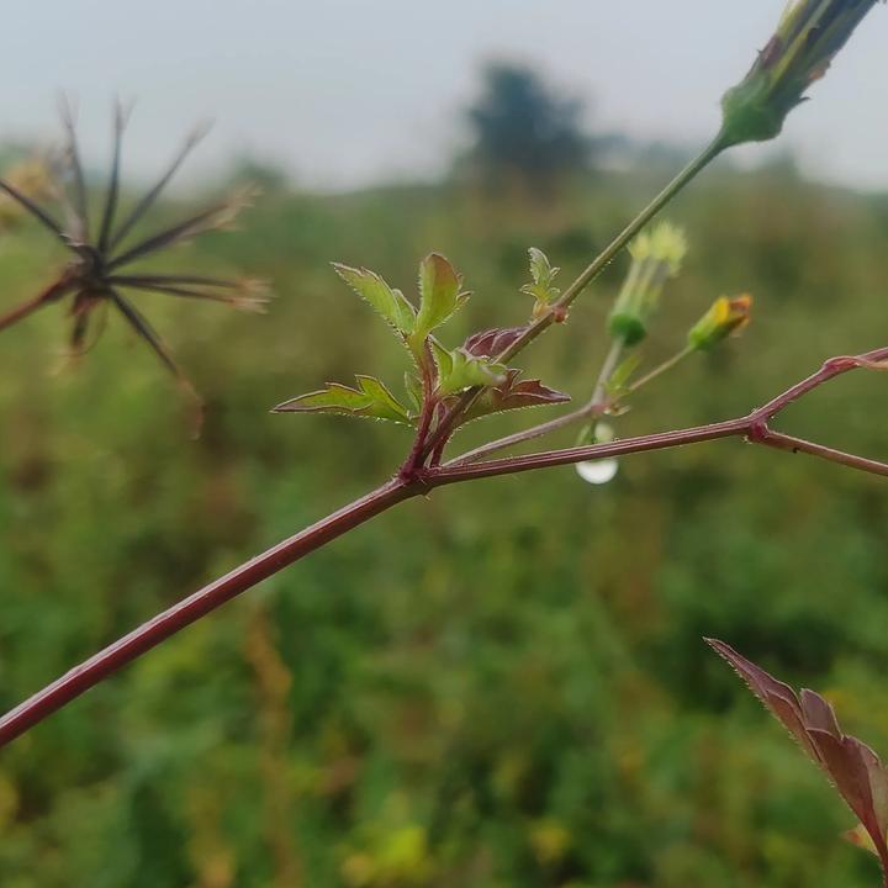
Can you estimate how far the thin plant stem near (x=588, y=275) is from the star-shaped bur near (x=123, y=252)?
5.6 centimetres
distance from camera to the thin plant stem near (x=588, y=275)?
7.3 centimetres
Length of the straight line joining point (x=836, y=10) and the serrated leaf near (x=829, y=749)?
5.4 centimetres
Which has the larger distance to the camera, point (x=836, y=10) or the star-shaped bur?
the star-shaped bur
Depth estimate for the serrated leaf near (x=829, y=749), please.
7.9 centimetres
